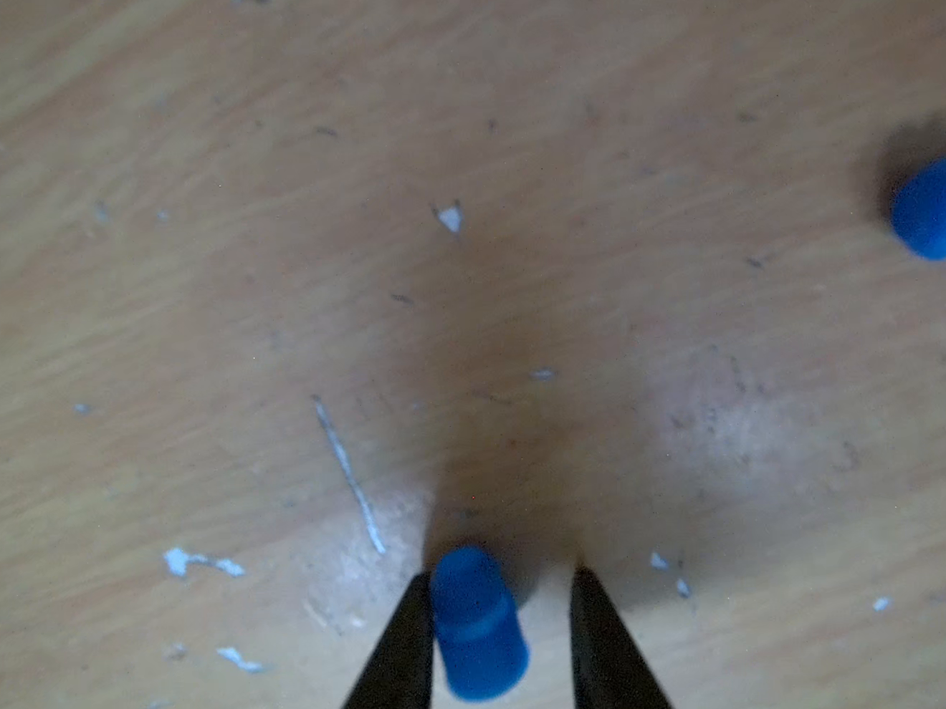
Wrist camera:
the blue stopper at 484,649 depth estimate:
78 millimeters
